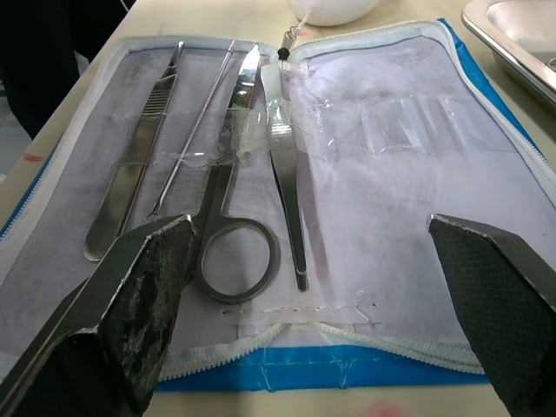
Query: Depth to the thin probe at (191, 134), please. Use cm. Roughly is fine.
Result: Approx. 13 centimetres.
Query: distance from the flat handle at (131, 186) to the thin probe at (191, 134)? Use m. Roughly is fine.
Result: Approx. 0.03 metres.
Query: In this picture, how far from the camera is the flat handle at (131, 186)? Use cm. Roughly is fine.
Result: Approx. 11 centimetres.
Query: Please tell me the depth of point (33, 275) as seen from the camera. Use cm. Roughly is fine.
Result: Approx. 9 centimetres.
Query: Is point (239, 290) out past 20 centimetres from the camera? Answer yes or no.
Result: No.
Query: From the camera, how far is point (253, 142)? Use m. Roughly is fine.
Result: Approx. 0.12 metres.
